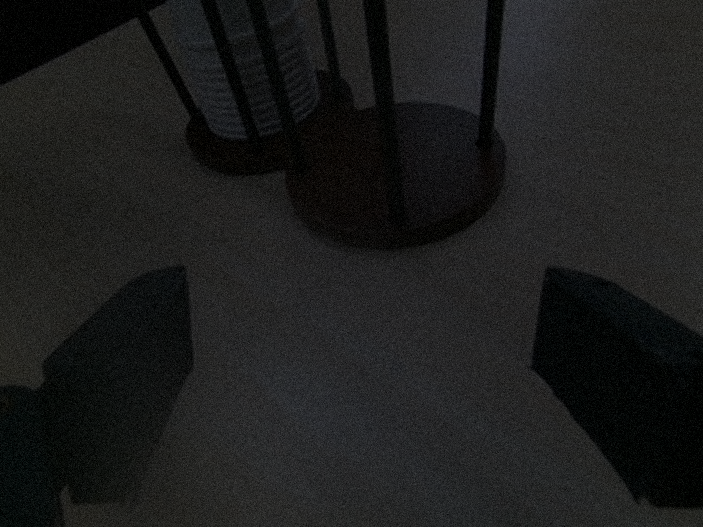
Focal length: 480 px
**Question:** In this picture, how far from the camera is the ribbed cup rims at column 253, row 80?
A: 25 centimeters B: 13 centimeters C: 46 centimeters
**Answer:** A

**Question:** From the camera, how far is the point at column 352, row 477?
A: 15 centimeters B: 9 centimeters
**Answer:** A

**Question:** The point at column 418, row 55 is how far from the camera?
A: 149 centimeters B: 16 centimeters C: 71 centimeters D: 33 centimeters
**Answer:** D

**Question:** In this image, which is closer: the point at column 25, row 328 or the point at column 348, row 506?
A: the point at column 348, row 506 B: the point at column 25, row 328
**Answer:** A

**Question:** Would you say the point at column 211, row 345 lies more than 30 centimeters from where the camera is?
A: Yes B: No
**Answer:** B

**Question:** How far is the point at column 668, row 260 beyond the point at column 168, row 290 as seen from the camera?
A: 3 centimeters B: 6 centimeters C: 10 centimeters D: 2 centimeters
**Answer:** C

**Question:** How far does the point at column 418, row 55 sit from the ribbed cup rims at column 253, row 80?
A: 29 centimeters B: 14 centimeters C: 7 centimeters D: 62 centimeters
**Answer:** B

